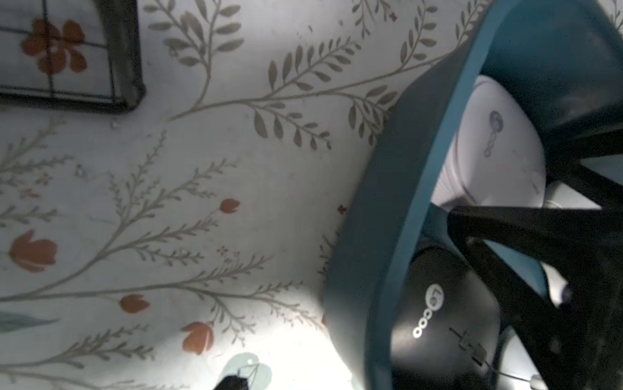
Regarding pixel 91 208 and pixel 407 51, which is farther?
pixel 407 51

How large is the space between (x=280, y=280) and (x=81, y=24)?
10.4cm

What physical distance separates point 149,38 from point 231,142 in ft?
0.135

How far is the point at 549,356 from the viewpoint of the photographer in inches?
3.59

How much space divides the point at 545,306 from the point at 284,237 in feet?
0.329

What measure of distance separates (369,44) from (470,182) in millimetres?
76

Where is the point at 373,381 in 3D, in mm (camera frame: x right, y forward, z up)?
(17, 78, -46)

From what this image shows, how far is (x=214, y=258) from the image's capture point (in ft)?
0.398

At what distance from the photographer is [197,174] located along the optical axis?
121mm

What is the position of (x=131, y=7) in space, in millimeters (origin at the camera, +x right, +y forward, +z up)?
(-59, 115, 58)

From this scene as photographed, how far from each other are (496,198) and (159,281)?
0.143 meters

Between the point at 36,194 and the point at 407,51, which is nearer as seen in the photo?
the point at 36,194

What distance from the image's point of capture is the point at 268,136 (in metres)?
0.130

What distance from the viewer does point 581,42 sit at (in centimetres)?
11.7

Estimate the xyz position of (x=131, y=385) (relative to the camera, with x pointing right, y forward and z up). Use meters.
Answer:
(-0.061, 0.111, -0.061)

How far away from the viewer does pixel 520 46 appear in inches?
5.11

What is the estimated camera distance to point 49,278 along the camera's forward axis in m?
0.106

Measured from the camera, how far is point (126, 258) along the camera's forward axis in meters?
0.112

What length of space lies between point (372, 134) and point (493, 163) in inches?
2.24

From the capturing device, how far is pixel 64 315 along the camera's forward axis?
0.349ft

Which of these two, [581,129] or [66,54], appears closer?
[66,54]
